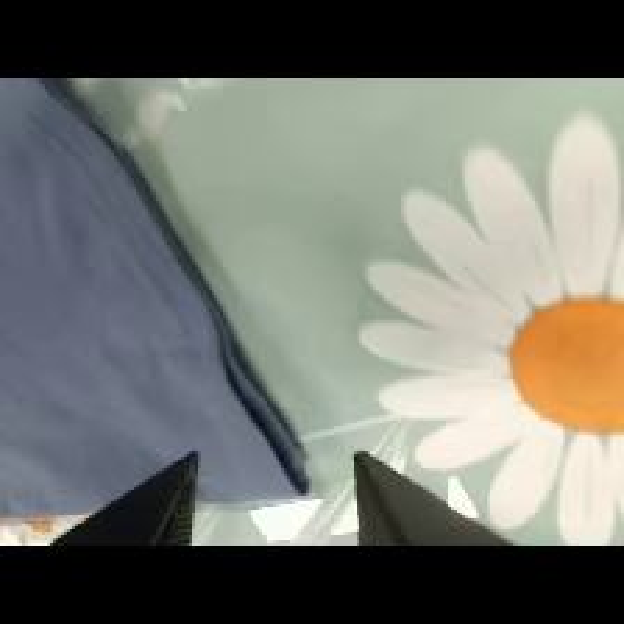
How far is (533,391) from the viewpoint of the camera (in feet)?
0.580

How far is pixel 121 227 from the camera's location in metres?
0.228

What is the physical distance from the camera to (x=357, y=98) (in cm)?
16.4

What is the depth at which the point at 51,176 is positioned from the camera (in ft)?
0.771

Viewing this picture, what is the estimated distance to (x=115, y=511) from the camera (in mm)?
147

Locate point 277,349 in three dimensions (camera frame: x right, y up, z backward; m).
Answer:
(0.002, -0.001, -0.220)

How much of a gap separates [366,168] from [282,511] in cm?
14.7

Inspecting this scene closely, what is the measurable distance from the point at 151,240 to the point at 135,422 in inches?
3.68

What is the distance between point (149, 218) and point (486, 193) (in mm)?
113

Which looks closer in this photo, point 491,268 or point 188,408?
point 491,268

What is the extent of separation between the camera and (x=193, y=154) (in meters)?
0.199

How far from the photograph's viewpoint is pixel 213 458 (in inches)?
10.46

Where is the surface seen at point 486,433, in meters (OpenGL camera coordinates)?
(0.065, -0.026, -0.192)

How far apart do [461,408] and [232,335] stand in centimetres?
8.3

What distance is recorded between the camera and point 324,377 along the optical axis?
0.215m

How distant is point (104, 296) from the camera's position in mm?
252

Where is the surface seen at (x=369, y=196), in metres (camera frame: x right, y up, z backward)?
(0.027, 0.041, -0.174)

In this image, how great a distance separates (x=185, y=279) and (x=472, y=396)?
0.341 feet

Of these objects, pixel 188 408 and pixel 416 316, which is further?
pixel 188 408
